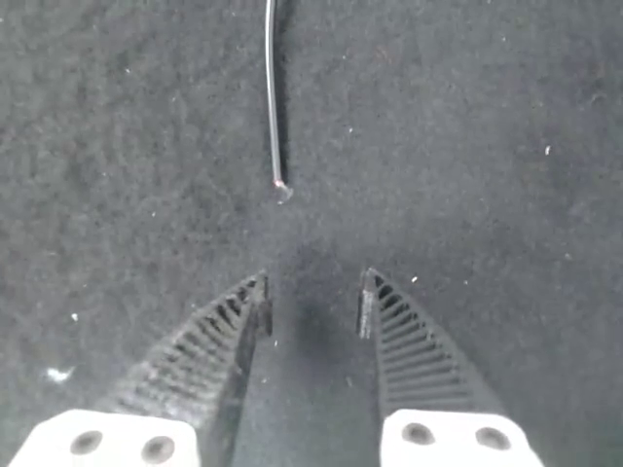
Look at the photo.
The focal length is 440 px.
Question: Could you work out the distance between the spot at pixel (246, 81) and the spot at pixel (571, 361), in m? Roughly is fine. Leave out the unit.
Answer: 0.13

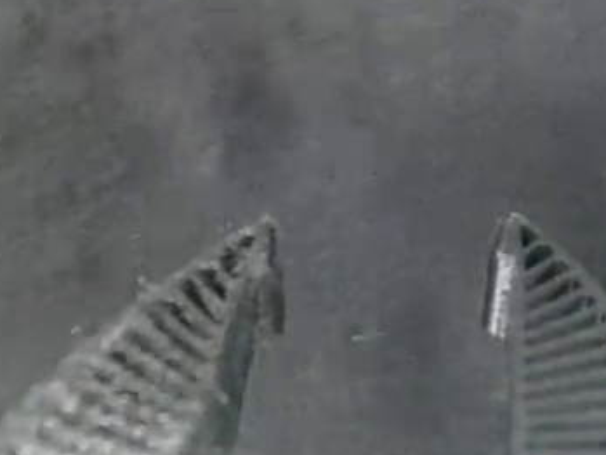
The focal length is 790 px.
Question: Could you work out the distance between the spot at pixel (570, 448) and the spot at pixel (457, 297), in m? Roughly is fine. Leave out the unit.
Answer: 0.06

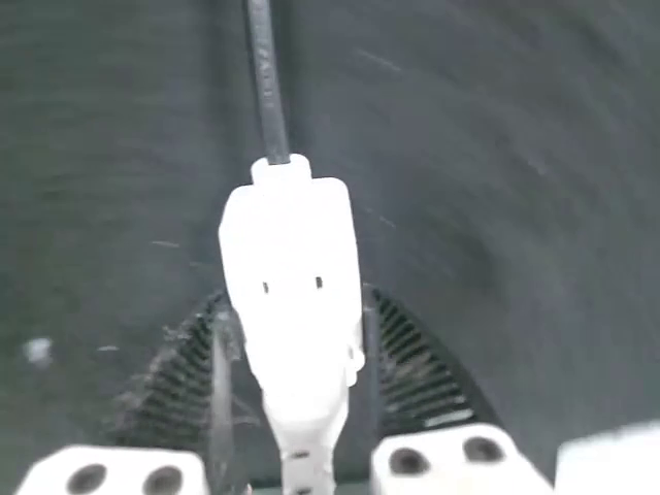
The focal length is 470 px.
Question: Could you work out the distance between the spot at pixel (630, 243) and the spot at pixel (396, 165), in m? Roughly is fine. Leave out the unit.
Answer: 0.09

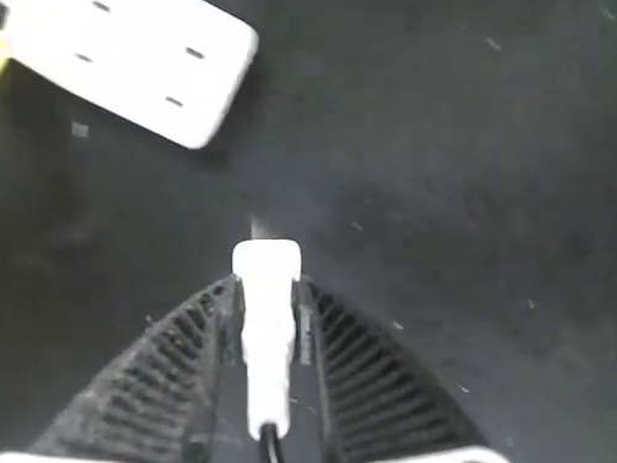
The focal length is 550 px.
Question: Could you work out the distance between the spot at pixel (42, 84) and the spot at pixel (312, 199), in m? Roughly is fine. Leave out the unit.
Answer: 0.08

